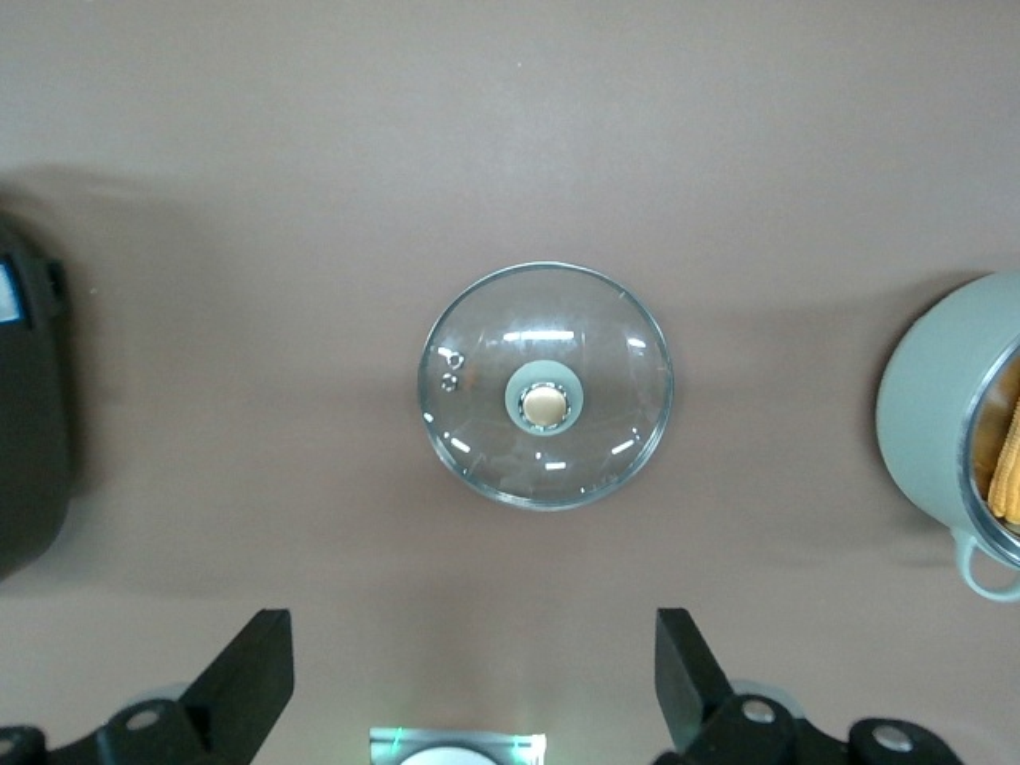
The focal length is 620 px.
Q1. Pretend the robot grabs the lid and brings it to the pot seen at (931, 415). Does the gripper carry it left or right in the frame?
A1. right

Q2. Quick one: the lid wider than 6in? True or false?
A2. True

